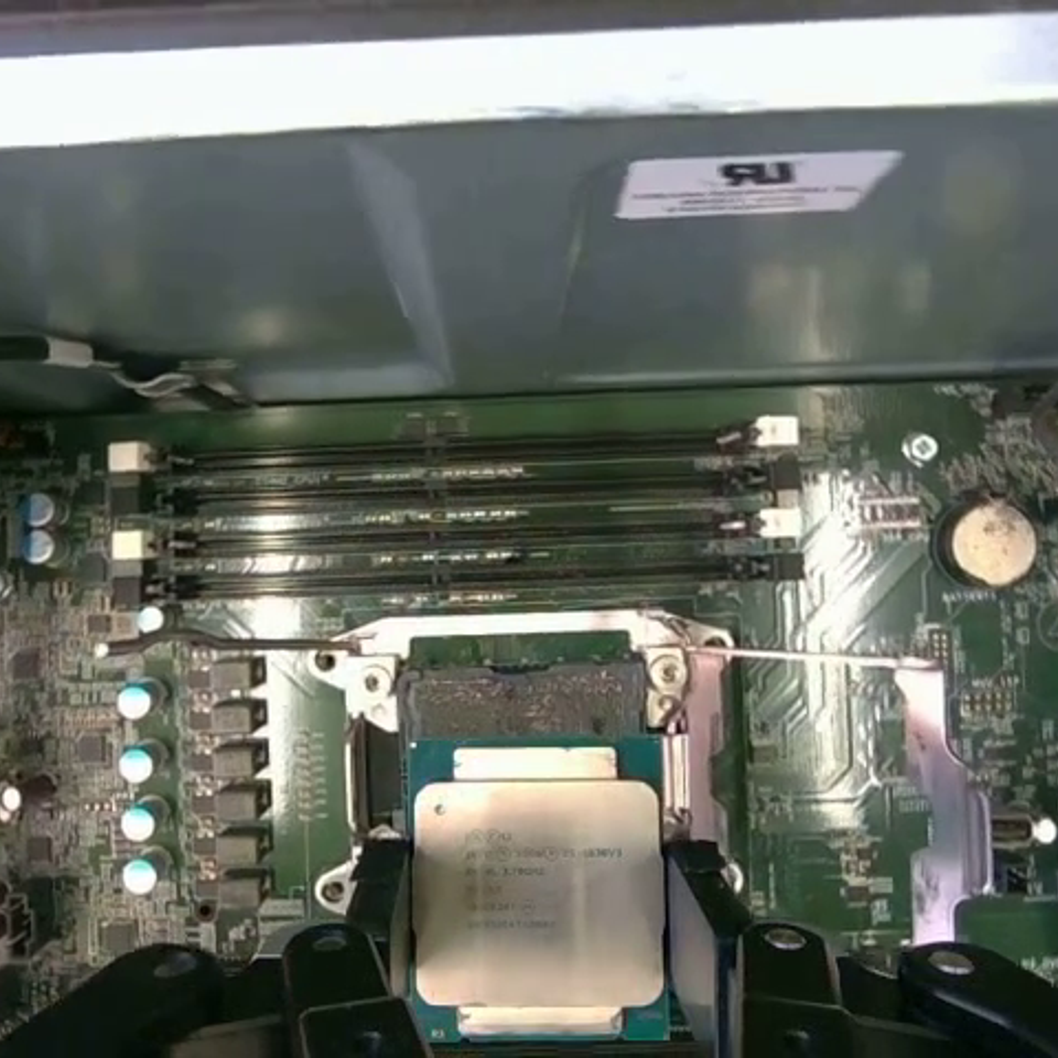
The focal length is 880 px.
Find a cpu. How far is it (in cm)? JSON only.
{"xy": [538, 884], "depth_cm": 15.0}
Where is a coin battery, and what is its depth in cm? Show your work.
Pixel: (986, 538)
Edge pixels: (937, 543), (1037, 543)
Span in the image = 1037 − 937 = 100 px
Actual span ≈ 2.3 cm
Depth = focal length × actual span ÷ span in the image = 880 × 2.3 ÷ 100 = 20.2 cm
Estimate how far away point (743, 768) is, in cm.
21.0
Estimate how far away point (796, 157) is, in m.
0.097
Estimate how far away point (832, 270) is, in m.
0.135
